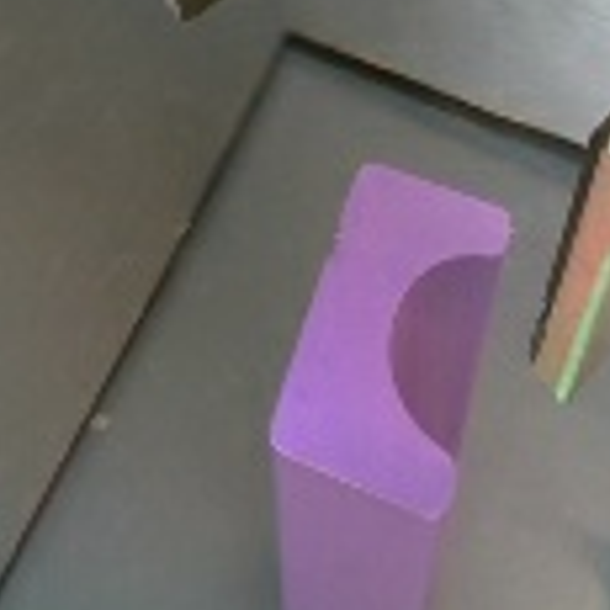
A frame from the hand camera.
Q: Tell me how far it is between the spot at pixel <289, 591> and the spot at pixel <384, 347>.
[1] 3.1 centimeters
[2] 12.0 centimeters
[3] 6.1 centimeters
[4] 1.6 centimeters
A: [3] 6.1 centimeters
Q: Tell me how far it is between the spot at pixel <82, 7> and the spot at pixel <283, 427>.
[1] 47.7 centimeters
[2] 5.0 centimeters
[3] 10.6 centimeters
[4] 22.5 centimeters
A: [4] 22.5 centimeters
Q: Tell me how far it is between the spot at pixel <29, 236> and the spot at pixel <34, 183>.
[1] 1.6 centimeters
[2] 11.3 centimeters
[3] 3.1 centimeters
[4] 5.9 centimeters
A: [1] 1.6 centimeters
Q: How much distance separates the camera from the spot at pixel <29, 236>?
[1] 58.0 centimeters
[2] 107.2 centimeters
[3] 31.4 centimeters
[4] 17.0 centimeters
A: [3] 31.4 centimeters
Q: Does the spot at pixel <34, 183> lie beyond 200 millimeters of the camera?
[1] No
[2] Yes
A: [2] Yes
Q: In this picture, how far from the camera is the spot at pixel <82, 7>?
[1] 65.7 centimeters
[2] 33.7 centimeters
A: [2] 33.7 centimeters
